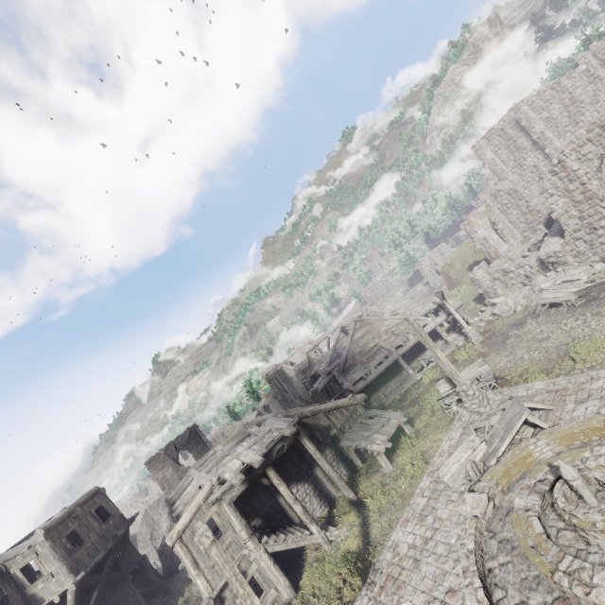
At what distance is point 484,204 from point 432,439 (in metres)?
25.5

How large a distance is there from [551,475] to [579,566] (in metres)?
2.00

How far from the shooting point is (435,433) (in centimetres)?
1597

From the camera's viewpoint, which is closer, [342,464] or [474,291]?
[342,464]

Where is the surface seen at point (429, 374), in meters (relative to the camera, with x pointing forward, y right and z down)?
(22.34, 9.39, 5.34)

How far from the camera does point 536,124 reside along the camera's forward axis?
3288cm

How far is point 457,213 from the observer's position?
77938 millimetres

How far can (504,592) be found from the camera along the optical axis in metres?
5.95

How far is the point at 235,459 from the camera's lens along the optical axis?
48.4ft

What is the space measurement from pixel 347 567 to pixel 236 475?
18.2ft

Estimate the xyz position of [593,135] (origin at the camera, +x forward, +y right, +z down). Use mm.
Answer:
(17219, 16546, -9497)

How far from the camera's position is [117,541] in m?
18.3

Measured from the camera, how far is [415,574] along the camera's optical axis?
813 centimetres

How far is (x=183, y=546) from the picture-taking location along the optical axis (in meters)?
11.9

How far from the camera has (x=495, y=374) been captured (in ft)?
55.4

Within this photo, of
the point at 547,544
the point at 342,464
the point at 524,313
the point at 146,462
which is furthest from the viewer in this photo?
the point at 146,462

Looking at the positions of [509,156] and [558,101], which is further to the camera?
[509,156]

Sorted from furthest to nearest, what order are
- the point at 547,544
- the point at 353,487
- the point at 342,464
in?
the point at 342,464 → the point at 353,487 → the point at 547,544

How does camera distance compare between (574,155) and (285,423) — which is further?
(574,155)

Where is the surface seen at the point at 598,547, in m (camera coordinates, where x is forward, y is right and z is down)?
(5.24, 5.14, 4.25)

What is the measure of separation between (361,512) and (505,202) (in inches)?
1214

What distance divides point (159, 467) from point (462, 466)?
30.4 m

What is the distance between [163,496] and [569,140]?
59820 millimetres
